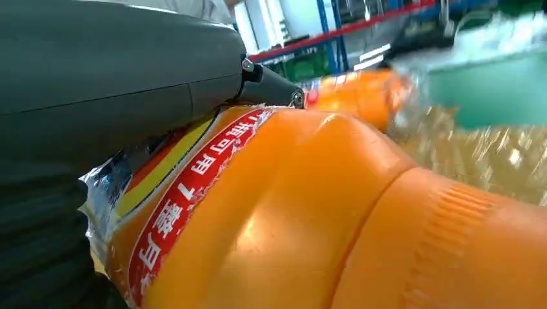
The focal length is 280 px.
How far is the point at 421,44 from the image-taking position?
75.0 cm

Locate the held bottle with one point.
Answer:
[310, 213]
